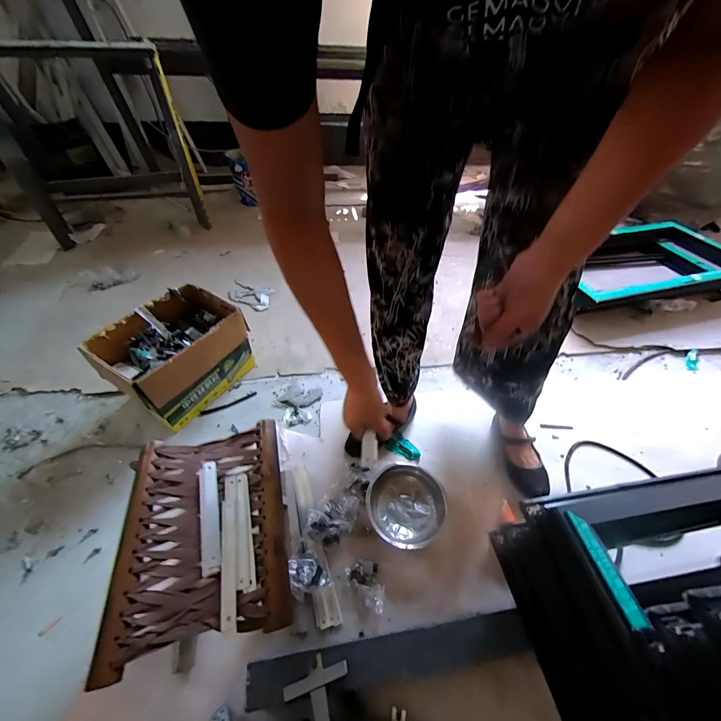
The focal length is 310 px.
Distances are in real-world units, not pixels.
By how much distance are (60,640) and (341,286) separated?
2.778 feet

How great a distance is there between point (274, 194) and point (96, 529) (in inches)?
33.68

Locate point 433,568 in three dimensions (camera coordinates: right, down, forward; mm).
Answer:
(159, 452, 670)

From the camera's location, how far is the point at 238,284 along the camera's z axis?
140.6cm

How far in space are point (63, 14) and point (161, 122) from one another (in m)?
0.514

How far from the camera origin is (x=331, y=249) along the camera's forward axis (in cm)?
38.2

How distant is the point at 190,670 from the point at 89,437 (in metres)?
0.636

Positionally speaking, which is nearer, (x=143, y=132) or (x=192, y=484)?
(x=192, y=484)

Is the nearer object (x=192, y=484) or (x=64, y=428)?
(x=192, y=484)

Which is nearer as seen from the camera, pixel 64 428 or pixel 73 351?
pixel 64 428

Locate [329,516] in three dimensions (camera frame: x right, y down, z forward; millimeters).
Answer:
(-70, 354, 700)

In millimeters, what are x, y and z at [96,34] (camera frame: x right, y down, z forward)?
(-1308, -1616, 1533)

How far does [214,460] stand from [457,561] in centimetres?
55.6

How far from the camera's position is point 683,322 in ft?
4.232

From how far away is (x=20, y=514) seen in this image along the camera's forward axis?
0.706 meters

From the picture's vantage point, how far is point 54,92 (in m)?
1.622

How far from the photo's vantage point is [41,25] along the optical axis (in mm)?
1514

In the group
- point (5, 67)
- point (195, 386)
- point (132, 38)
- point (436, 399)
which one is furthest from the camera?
point (132, 38)

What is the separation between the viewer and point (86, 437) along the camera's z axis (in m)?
0.854

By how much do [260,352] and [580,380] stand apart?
1121 millimetres

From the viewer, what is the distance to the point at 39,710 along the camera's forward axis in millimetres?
514

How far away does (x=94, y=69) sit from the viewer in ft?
5.265

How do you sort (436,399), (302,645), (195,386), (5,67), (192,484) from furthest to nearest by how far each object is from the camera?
(5,67) → (436,399) → (195,386) → (302,645) → (192,484)
